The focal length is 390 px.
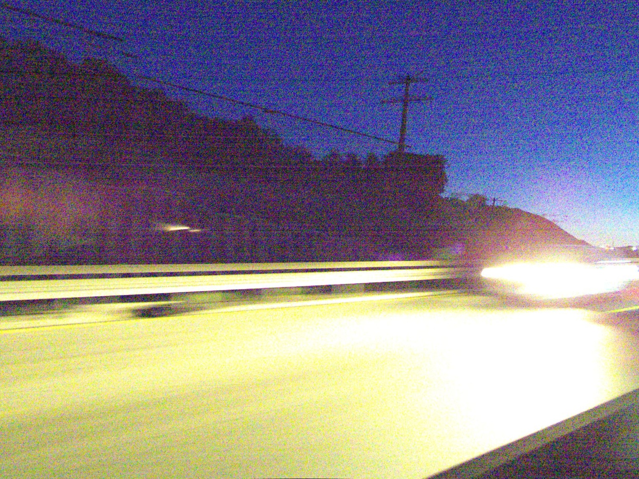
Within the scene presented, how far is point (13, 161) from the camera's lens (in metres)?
41.7

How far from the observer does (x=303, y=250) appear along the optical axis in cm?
6161

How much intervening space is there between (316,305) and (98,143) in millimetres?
64376

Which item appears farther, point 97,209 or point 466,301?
point 97,209

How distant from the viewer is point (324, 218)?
7981 cm

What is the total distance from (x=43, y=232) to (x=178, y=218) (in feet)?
48.7

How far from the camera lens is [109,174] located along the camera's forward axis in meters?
54.3

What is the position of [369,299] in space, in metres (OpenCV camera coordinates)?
(1.25, 1.48, 10.01)

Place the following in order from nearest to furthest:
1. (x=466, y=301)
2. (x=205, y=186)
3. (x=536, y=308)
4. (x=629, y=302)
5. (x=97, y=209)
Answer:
(x=536, y=308) < (x=466, y=301) < (x=629, y=302) < (x=97, y=209) < (x=205, y=186)

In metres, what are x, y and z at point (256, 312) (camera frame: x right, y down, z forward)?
(-1.28, 1.44, 8.00)

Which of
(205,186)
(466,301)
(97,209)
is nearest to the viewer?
(466,301)

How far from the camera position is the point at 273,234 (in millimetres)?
59212

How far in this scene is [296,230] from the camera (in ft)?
202

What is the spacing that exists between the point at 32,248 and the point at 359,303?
45156 millimetres

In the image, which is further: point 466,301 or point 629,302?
point 629,302

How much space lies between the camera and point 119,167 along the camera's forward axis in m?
57.6

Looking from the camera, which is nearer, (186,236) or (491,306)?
(491,306)

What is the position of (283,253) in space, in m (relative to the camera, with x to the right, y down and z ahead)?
(-5.56, 2.02, 60.06)

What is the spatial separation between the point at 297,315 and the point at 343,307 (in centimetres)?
141

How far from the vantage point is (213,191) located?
7238 centimetres

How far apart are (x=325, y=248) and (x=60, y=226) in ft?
122

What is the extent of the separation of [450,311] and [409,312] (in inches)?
39.5

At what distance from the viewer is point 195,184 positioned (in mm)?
70439
